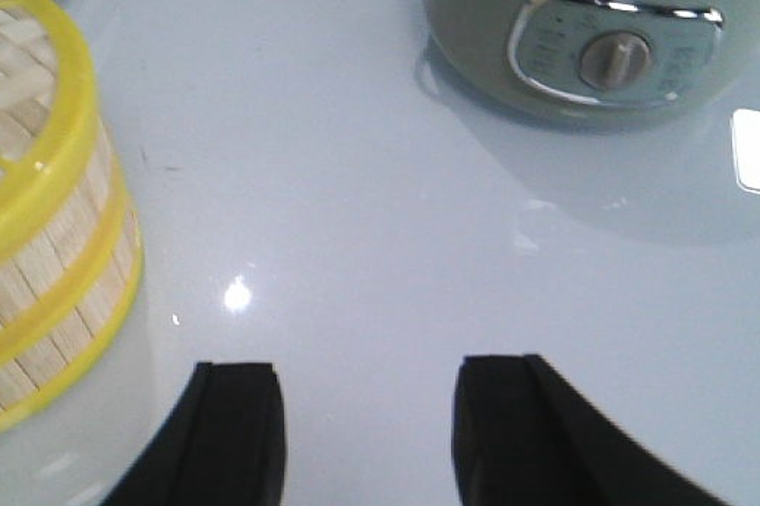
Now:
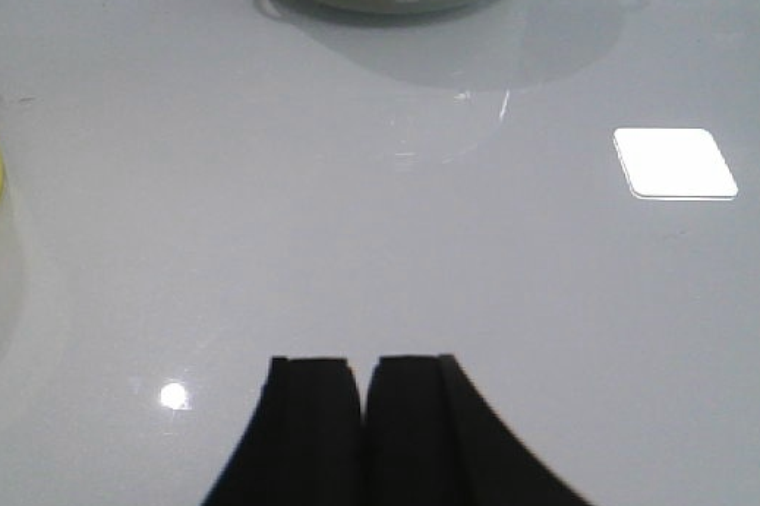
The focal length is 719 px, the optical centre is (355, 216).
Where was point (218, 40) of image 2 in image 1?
[372, 120]
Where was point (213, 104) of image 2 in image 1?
[358, 211]
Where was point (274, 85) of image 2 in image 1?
[425, 197]
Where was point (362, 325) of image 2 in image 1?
out of view
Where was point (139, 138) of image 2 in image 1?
[280, 244]
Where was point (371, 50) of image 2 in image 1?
[534, 166]
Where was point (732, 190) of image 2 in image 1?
out of view
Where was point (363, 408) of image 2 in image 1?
on the gripper
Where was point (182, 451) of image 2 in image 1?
out of view
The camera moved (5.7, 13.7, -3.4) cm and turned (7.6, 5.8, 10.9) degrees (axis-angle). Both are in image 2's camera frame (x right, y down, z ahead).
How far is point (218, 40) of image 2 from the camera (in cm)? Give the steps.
Match in image 1: (372, 120)
Lens distortion: small
With the camera's turn undone = (372, 120) rotated by (-7.6, -5.8, -10.9) degrees = (290, 221)
Shift in y = 221 − 40 = 181 px
Pixels from centre = 221 − 216 = 5 px
Depth = (focal length × move down − pixels from centre × move ahead) ÷ shift = (719 × 13.7 − 5 × (-3.4)) ÷ 181 = (9850.3 − (-17)) ÷ 181 = 9867.3 ÷ 181 = 54.5 cm
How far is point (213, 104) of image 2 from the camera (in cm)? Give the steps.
Match in image 1: (358, 211)
Lens distortion: small
With the camera's turn undone = (358, 211) rotated by (-7.6, -5.8, -10.9) degrees = (293, 313)
Shift in y = 313 − 104 = 209 px
Pixels from centre = 313 − 216 = 97 px
Depth = (focal length × move down − pixels from centre × move ahead) ÷ shift = (719 × 13.7 − 97 × (-3.4)) ÷ 209 = (9850.3 − (-329.8)) ÷ 209 = 10180.1 ÷ 209 = 48.7 cm
